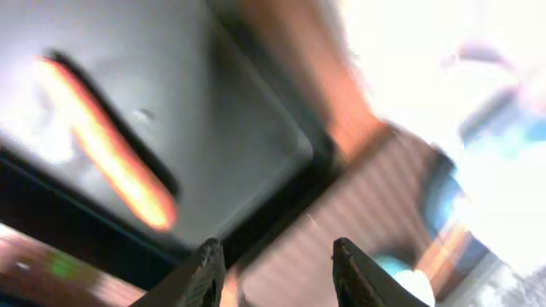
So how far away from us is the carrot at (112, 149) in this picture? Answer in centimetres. 19.1 centimetres, roughly.
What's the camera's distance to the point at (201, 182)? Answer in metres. 0.237 metres, roughly.
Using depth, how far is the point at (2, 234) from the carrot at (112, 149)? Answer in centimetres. The distance is about 10.1 centimetres.
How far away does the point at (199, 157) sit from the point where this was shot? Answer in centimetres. It's 22.8 centimetres away.
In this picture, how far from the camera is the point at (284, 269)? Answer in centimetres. 31.1 centimetres from the camera.
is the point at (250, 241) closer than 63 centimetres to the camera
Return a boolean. True
